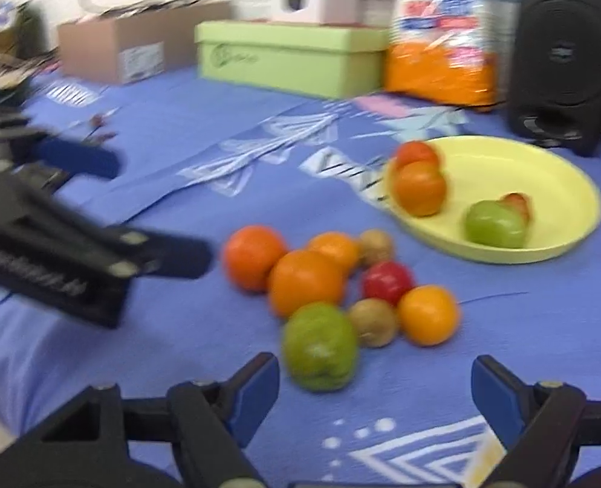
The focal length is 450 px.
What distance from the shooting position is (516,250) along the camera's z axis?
10.61 inches

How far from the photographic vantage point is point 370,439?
0.589ft

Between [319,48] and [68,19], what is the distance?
3.727 feet

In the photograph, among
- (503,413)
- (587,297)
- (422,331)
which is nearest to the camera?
(503,413)

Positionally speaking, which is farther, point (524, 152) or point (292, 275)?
point (524, 152)

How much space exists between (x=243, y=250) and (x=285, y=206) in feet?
0.328

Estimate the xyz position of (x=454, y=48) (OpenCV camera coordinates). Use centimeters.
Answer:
(18.4, -24.7, 49.5)

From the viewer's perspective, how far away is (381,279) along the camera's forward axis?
24.5cm

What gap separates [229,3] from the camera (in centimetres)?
77.1

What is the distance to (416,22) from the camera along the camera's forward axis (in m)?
0.509

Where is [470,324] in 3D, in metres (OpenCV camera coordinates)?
(0.096, 0.047, 0.241)

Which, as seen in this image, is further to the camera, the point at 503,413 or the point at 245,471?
the point at 503,413

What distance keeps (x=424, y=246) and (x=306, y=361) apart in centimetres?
14.8

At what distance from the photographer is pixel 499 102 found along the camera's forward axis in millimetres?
526

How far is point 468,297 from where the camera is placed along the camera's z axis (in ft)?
0.856

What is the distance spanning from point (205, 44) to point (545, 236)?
583 mm

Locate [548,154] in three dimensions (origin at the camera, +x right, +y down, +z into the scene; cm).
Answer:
(23.3, -8.7, 37.4)

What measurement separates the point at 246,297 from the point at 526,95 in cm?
38.0

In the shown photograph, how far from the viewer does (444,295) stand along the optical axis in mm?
228

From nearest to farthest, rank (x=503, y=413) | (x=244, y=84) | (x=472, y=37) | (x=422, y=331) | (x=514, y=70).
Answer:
(x=503, y=413)
(x=422, y=331)
(x=514, y=70)
(x=472, y=37)
(x=244, y=84)

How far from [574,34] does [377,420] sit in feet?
1.393

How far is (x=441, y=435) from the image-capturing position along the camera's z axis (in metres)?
0.177

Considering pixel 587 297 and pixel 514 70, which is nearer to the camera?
pixel 587 297
